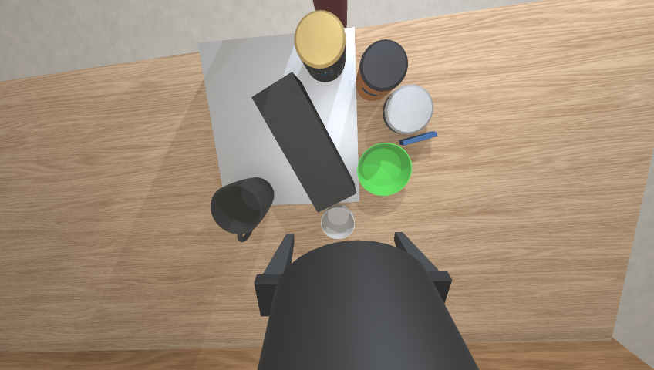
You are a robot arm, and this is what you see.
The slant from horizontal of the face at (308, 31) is 0°.
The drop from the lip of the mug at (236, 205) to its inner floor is 101 millimeters.
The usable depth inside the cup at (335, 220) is 45 millimeters.
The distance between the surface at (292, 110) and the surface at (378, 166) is 201 millimeters.
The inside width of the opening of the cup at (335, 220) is 64 millimeters.
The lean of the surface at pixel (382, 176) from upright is 90°.
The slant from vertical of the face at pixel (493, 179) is 90°.
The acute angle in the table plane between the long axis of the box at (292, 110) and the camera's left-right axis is 62°.
